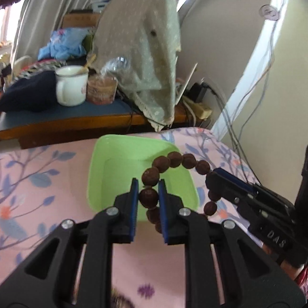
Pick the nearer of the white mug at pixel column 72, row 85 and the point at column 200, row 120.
The white mug at pixel column 72, row 85
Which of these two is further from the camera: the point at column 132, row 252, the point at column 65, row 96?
The point at column 65, row 96
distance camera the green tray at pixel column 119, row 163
0.291 m
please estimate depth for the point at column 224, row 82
0.416 m
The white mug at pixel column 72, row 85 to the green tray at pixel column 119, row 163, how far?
0.212 m
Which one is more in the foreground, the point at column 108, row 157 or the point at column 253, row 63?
The point at column 108, row 157
